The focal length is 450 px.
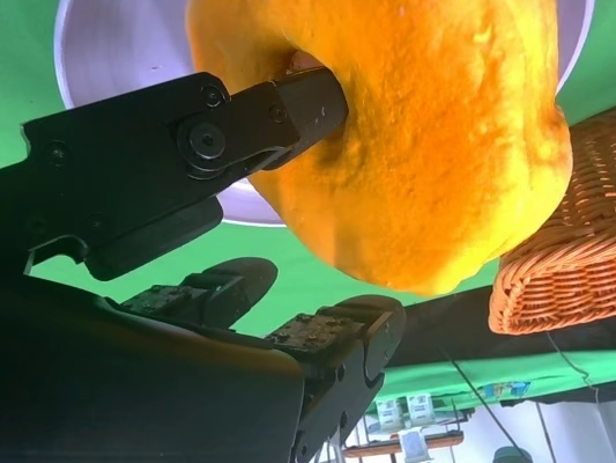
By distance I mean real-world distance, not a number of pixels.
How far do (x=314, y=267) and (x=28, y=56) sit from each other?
0.270 m

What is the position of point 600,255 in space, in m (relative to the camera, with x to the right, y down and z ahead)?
(0.134, 0.011, 0.202)

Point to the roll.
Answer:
(421,131)

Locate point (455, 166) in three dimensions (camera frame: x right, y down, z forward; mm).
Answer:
(33, -15, 101)

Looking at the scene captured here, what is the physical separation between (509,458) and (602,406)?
1.217 ft

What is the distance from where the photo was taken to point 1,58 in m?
0.167

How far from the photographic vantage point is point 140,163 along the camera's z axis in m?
0.074

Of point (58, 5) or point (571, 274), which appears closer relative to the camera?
point (58, 5)

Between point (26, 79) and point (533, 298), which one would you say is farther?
point (533, 298)

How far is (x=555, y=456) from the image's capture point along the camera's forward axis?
5.309ft

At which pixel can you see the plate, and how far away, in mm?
[125, 38], 158 mm

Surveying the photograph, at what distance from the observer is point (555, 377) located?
825 millimetres

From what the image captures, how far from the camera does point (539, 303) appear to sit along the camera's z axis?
35.3 centimetres

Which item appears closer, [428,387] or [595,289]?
[595,289]

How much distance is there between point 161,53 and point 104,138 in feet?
0.366

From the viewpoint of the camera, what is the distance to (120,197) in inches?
2.83

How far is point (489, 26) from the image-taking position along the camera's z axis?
0.089 meters

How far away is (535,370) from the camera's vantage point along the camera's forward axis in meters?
0.775

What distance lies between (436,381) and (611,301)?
1.693ft
